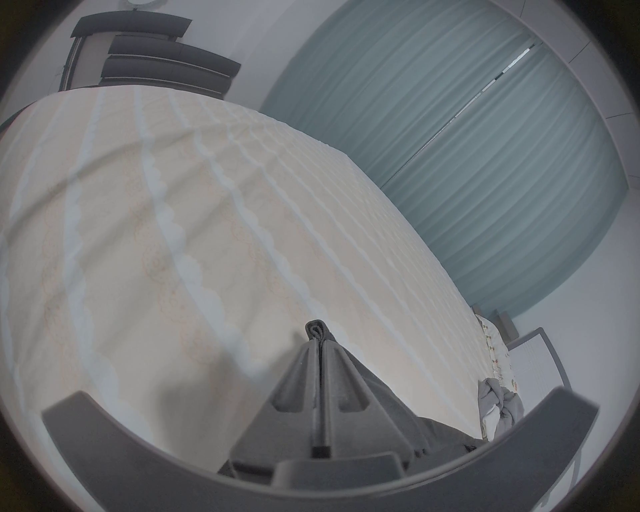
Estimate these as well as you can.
> Now determine: the spot at [477, 291] or the spot at [182, 129], which is farther from the camera?
spot at [477, 291]
> The spot at [179, 362] is how far from the camera, in cm? No need to be exact. Leave out the unit.
7
> How far does the spot at [300, 244] lie from the point of view of this shot, in cm? No need to be exact. Leave out the unit.
19
> Of the two, the spot at [209, 153] and the spot at [409, 209], which is closest to the camera?
spot at [209, 153]
> depth of the spot at [262, 169]
Measure in cm. No need to be exact. Leave out the unit.
23
